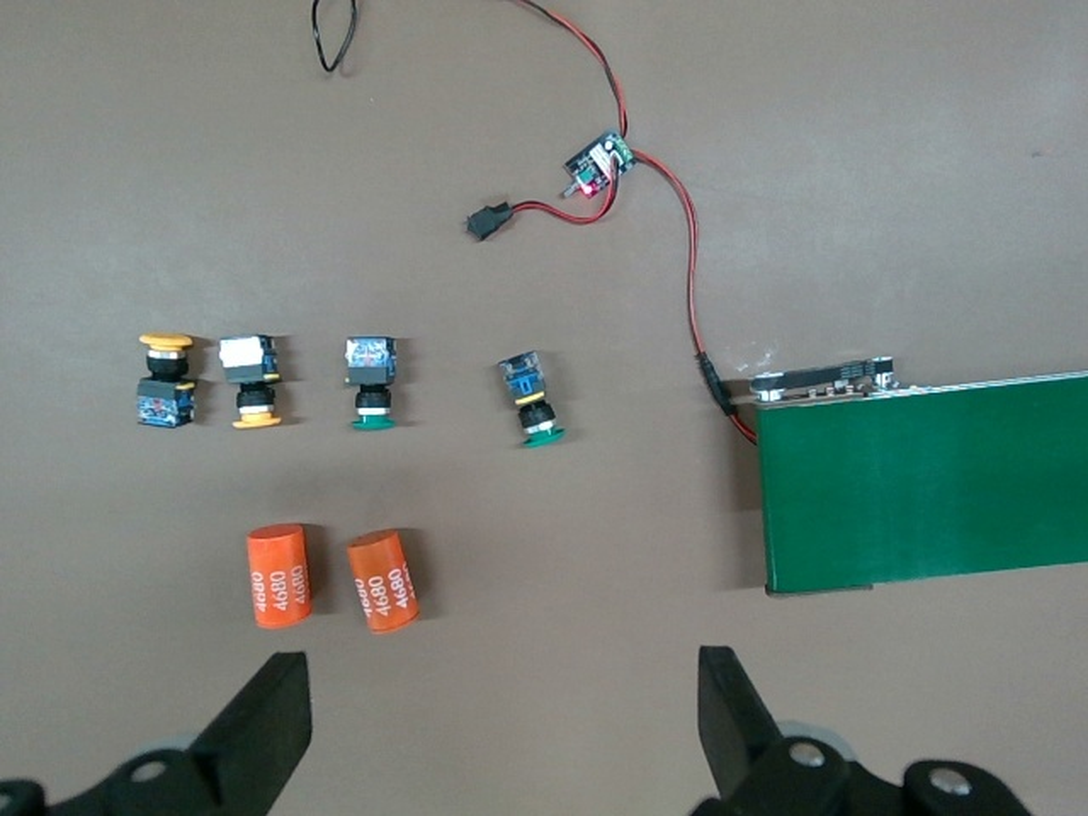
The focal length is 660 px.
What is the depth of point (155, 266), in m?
0.571
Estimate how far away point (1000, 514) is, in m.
0.508
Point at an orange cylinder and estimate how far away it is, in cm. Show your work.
Pixel: (277, 570)
Endpoints: (274, 526), (284, 626)
Size in the image = √((284 - 274)² + (626 - 526)²) = 100 px
Actual size ≈ 8.7 cm
Depth = focal length · actual size / size in the image = 660 · 8.7 / 100 = 57.4 cm
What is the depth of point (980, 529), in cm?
50.9
